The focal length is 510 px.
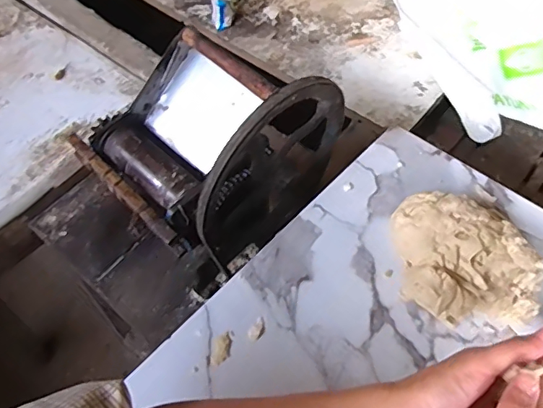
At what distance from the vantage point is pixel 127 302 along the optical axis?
795mm

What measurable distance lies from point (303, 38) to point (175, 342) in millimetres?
789

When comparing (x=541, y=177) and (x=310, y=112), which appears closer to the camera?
(x=310, y=112)

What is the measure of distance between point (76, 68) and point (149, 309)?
2.014 ft

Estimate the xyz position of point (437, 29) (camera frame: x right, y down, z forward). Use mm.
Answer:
(340, -360, 1038)

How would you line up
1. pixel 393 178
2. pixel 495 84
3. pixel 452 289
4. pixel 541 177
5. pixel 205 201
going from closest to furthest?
pixel 452 289 → pixel 205 201 → pixel 393 178 → pixel 495 84 → pixel 541 177

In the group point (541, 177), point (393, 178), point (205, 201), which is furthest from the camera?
point (541, 177)

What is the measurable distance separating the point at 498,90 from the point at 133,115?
677 mm

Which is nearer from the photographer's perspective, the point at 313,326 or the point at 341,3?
the point at 313,326

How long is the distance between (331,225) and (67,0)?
1004 mm

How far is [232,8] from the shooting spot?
3.705 ft

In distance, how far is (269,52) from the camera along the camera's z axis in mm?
1073

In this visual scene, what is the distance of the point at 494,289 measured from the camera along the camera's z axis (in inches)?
20.65

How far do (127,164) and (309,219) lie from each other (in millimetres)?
247

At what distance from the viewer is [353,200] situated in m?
0.631

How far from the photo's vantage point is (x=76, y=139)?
67.6 cm

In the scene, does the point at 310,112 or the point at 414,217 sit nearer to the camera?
the point at 414,217

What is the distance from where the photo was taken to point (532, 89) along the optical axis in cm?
93.6

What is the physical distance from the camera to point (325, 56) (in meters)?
1.079

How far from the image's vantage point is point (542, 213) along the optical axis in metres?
0.613

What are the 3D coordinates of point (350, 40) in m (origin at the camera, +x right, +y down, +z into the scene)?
(0.174, -0.362, 1.105)

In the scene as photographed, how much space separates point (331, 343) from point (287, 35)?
0.776m

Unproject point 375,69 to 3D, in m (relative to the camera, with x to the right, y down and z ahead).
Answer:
(0.217, -0.283, 1.061)
